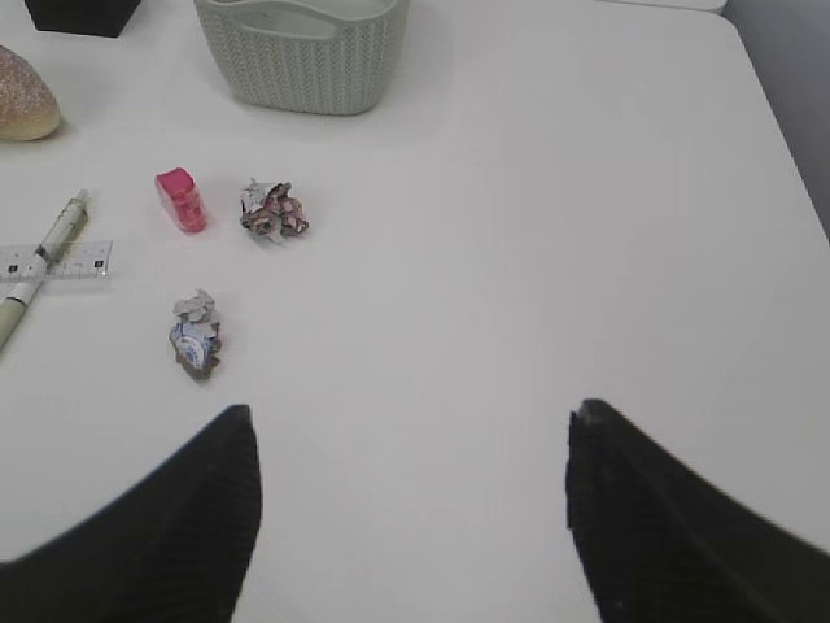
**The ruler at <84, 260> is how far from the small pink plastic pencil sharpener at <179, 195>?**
7.0 cm

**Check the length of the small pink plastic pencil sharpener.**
4.1 cm

